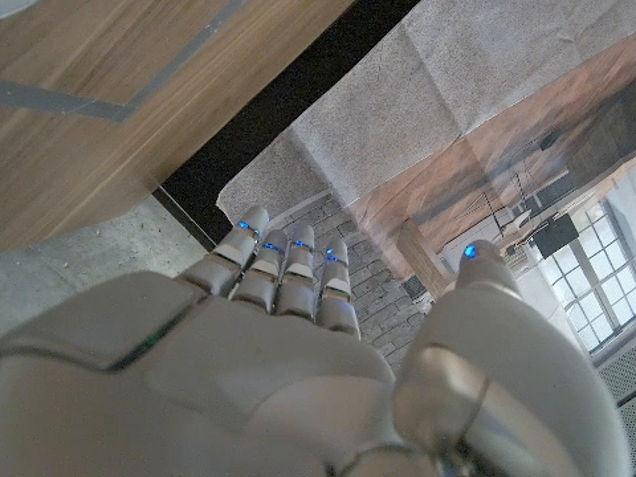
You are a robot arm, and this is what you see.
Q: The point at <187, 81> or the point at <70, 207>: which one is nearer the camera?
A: the point at <187, 81>
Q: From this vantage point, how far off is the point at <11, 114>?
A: 222 millimetres
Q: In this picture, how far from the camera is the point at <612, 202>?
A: 485 millimetres
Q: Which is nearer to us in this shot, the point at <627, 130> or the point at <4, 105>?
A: the point at <4, 105>
